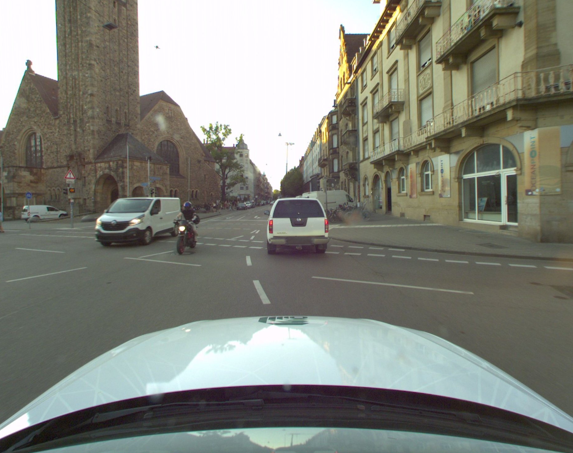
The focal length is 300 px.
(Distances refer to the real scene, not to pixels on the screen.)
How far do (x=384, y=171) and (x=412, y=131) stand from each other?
18.5ft

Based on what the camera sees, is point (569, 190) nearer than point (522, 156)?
Yes

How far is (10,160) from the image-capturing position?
42756mm

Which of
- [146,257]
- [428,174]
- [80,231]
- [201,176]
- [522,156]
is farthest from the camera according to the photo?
[201,176]

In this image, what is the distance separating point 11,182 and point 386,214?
146 feet

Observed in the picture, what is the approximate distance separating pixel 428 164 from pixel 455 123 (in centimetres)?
543

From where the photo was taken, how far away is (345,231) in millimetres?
15806

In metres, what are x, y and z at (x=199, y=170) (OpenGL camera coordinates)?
(-16.52, 10.57, -55.86)

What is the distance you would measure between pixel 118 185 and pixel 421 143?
31.8 metres

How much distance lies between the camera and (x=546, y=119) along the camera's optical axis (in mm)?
9877

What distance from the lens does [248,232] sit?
16.3 metres

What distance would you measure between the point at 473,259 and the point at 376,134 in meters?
21.4

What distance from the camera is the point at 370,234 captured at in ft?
45.1

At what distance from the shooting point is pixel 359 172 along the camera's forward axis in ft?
108

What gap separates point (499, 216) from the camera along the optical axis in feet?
41.9

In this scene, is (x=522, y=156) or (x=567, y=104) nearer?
(x=567, y=104)

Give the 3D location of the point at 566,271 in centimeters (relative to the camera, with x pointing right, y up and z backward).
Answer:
(618, -95, -688)

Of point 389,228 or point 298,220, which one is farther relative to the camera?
point 389,228

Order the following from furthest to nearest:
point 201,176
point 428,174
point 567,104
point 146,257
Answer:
point 201,176 → point 428,174 → point 567,104 → point 146,257

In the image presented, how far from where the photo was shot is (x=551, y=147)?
9.90m

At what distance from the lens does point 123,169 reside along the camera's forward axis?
1317 inches

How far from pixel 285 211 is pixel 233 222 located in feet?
51.8

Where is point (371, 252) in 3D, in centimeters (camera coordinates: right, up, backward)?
(259, -78, -937)
